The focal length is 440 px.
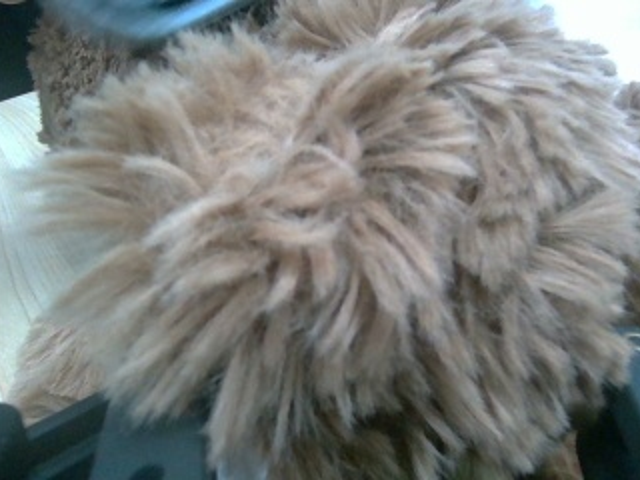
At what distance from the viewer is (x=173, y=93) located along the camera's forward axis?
0.223ft

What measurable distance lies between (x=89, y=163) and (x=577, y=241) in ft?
0.244

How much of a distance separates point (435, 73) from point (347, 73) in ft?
0.045

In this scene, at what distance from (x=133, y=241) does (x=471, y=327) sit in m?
0.049

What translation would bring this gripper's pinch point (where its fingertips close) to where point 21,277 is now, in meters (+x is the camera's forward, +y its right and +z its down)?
(0.105, -0.159, 0.012)

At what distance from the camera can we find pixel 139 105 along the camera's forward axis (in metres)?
0.067

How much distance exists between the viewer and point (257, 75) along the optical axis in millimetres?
69

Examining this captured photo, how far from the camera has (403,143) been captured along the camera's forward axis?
0.063m

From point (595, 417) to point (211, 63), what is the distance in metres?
0.081

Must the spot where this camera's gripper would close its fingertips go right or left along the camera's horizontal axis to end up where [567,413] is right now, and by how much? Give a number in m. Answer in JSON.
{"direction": "right", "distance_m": 0.022}

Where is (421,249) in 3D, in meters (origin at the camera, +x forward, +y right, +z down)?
(0.058, 0.014, 0.001)

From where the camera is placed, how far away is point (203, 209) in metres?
0.060

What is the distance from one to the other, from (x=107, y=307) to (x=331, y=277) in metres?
0.032

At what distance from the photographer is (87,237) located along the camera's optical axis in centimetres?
6.4

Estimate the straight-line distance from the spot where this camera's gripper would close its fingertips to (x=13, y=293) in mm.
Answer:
185

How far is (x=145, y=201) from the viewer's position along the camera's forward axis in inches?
2.51

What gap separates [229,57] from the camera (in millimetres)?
70

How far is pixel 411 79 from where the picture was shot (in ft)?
0.213

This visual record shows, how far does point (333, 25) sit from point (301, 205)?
0.037 meters

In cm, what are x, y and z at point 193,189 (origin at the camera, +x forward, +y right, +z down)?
(6.2, -1.8, -0.7)

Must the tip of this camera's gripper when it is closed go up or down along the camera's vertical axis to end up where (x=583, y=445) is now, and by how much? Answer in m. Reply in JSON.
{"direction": "down", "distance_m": 0.027}

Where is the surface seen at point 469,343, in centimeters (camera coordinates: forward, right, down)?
(5.9, 2.1, 1.4)
